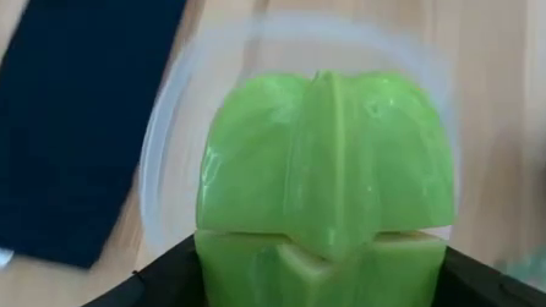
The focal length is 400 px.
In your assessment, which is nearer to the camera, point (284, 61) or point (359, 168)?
point (359, 168)

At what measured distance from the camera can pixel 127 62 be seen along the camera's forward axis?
10.99 inches

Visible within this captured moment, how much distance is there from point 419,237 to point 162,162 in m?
0.209

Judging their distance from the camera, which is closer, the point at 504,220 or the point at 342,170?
the point at 342,170

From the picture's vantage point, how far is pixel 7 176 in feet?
0.819

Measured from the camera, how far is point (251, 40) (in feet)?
0.961

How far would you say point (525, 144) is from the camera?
270 millimetres

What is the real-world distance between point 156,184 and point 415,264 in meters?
0.202

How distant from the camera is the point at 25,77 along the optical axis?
27.7cm

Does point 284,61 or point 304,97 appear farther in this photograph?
point 284,61

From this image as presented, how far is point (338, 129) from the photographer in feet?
0.237

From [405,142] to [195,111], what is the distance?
0.709 feet

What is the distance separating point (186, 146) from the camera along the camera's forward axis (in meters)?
0.265

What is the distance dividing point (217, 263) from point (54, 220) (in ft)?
0.676

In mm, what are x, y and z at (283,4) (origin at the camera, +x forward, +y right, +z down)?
(302, 8, -112)

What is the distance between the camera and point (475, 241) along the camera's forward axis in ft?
0.821

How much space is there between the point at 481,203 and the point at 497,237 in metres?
0.023

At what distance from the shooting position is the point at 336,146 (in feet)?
0.234

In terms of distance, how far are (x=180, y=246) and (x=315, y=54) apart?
0.753ft

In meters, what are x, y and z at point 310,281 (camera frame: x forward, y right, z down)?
(0.071, 0.007, 0.024)

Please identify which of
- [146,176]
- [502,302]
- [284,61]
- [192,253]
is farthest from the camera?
[284,61]

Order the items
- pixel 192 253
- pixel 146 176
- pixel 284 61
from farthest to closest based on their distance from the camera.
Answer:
pixel 284 61 > pixel 146 176 > pixel 192 253

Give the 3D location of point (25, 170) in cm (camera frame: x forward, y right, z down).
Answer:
(25.2, -16.2, 1.1)
